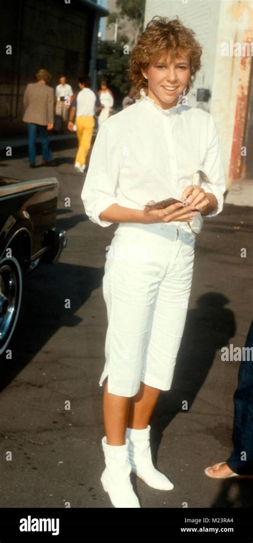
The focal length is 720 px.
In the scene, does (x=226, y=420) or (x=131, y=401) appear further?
(x=226, y=420)

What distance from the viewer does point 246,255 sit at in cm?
870

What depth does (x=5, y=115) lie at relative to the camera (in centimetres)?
2277

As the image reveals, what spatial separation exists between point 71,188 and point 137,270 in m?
10.3

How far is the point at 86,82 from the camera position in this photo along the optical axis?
15.1 metres

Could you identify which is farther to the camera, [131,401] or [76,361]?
[76,361]

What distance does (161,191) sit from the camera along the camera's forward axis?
297 cm

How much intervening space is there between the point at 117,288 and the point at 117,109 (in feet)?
159

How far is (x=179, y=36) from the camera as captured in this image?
2.95 meters

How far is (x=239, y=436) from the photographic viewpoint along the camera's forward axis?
3.37 metres

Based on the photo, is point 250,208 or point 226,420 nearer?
point 226,420

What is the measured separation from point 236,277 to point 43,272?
202 centimetres

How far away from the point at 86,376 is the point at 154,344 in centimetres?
151

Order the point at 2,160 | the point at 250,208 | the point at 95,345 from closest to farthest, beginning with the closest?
the point at 95,345 → the point at 250,208 → the point at 2,160

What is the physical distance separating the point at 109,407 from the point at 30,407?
43.9 inches

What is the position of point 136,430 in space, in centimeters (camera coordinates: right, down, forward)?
(5, 75, 340)

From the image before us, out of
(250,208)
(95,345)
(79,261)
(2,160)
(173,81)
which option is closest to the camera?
(173,81)

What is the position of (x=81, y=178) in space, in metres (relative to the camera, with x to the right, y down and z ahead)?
(-0.92, -1.89, 14.57)

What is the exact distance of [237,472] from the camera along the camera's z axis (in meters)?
3.48

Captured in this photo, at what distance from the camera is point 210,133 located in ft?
10.2

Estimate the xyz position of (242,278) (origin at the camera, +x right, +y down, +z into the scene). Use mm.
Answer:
(1213, 76, 7535)

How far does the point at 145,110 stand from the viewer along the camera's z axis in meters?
2.98

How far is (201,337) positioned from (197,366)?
0.61 metres
